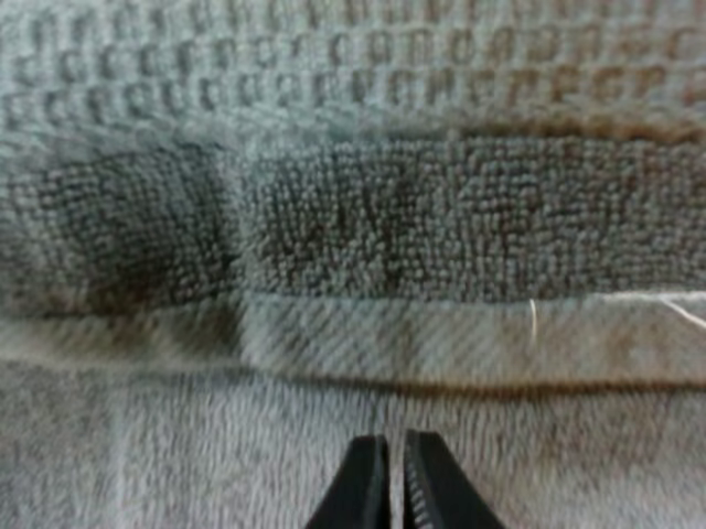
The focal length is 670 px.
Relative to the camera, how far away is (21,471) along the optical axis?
6.78 inches

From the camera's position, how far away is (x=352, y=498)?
7.9cm

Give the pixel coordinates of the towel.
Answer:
(353, 220)

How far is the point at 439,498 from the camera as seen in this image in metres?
0.08

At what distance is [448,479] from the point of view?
0.272ft

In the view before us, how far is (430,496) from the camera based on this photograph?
79mm
